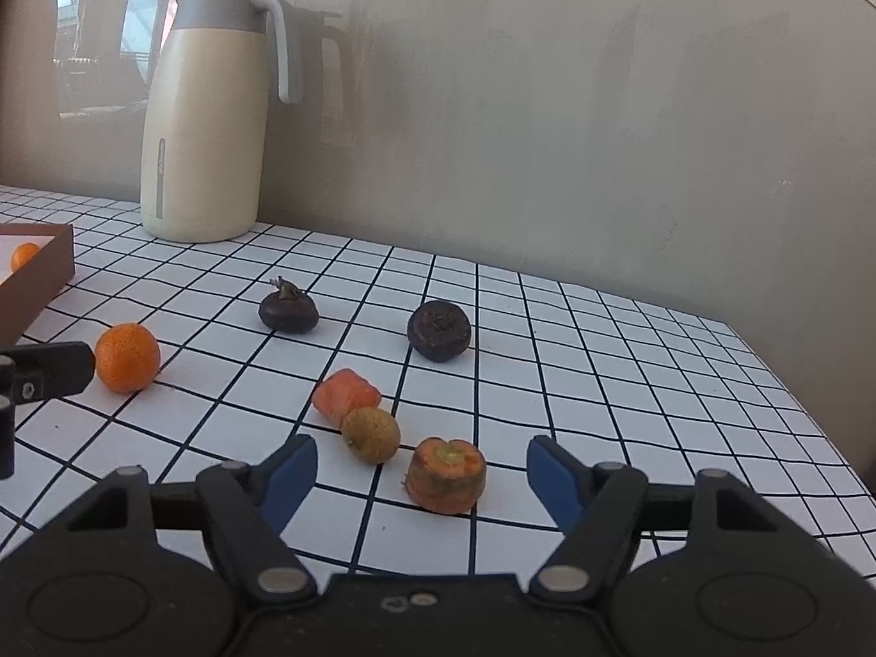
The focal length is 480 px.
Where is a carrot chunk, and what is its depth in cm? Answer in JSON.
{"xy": [446, 474], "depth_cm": 19.8}
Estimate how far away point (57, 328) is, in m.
0.263
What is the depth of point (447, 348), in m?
0.319
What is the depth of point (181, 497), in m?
0.079
